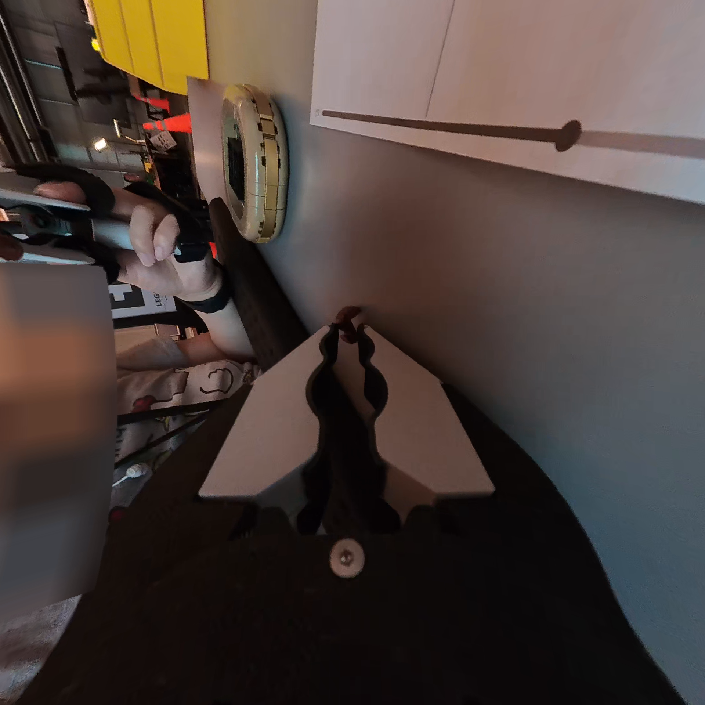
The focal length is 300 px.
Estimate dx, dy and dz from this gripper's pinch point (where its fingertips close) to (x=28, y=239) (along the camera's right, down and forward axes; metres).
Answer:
(-0.245, -0.072, 0.072)

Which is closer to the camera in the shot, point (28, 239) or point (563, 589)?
point (563, 589)

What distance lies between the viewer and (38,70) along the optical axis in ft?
14.14

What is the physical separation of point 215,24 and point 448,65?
354 millimetres

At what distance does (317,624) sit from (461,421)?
0.185ft

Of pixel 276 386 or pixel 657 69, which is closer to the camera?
pixel 657 69

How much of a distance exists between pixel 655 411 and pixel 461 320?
0.173 feet

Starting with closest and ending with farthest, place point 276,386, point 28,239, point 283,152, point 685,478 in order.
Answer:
point 685,478
point 276,386
point 283,152
point 28,239

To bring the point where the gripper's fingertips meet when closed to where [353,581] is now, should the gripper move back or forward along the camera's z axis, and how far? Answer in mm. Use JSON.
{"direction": "back", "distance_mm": 105}

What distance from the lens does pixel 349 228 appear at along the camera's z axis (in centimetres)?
15.1

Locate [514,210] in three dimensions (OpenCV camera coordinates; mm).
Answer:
(44, -38, 80)

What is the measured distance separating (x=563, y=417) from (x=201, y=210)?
4.997 feet

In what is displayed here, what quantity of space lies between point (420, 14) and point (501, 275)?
0.09 m

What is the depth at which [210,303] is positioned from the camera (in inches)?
13.65

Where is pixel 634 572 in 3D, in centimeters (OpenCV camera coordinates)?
(6.8, 5.3, 7.1)

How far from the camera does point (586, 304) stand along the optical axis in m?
0.07

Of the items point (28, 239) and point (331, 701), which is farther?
point (28, 239)

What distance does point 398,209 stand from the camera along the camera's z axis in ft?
0.39

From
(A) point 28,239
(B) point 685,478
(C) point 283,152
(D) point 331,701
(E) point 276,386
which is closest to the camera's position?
(D) point 331,701

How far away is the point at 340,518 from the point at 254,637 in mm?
137

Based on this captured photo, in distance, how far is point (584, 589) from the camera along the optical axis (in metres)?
0.05

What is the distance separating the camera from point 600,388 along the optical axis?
0.07 meters

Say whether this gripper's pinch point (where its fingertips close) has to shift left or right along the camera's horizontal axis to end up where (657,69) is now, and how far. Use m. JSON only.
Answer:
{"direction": "right", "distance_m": 0.050}

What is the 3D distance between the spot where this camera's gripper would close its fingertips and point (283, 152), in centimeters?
12.9

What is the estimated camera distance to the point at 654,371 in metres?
0.06

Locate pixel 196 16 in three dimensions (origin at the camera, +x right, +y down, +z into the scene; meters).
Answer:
(-0.166, -0.359, 0.316)

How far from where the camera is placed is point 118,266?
0.832 ft
